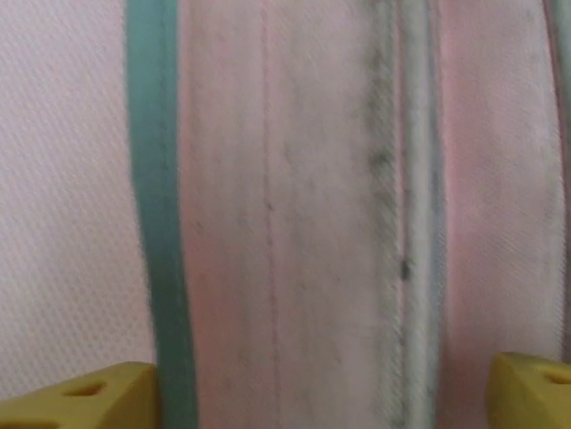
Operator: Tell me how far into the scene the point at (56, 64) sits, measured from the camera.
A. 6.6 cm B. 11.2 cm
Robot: B. 11.2 cm
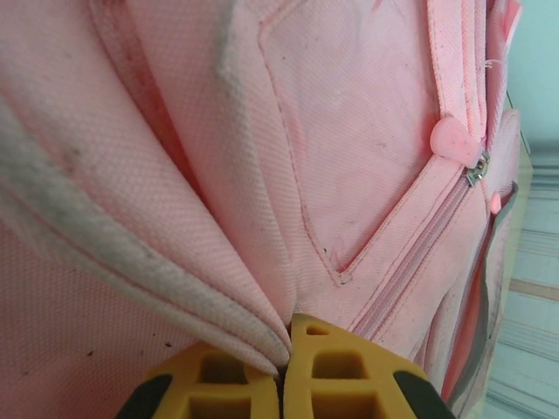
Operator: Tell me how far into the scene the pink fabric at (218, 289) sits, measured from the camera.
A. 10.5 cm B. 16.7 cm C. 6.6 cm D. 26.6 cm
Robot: C. 6.6 cm
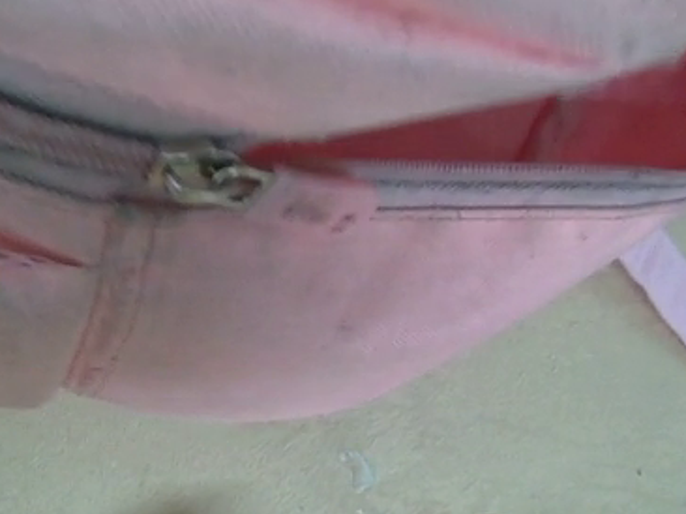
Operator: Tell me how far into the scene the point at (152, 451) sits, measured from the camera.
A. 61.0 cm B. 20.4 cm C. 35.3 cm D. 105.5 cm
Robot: B. 20.4 cm
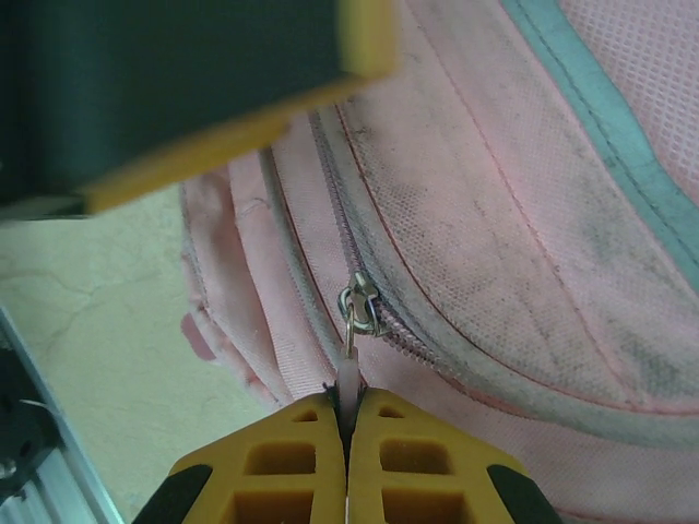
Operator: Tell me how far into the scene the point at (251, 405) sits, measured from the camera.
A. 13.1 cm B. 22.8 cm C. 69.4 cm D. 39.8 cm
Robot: B. 22.8 cm
